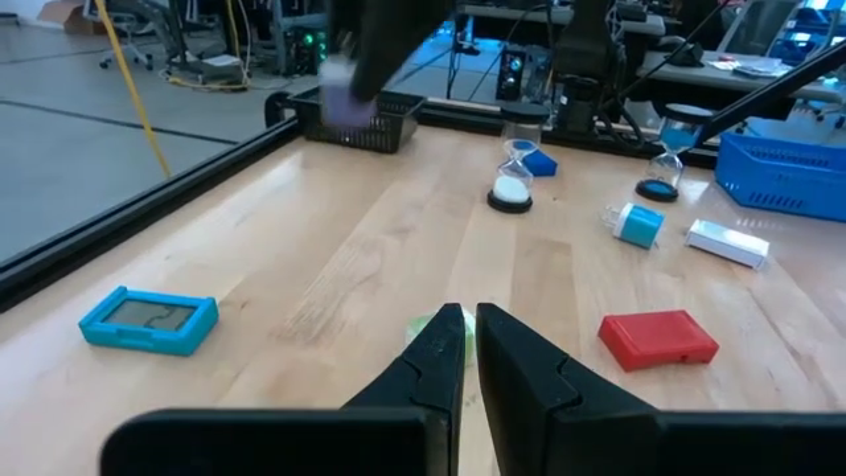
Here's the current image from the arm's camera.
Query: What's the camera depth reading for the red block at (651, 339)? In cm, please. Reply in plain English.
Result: Relative to the camera, the red block at (651, 339) sits at a depth of 26.1 centimeters.
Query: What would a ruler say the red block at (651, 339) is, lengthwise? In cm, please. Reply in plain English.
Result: A ruler laid along the red block at (651, 339) would read about 6.5 centimeters.
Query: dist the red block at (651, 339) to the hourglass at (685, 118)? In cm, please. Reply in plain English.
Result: As the crow flies, the red block at (651, 339) to the hourglass at (685, 118) is 29.5 centimeters.
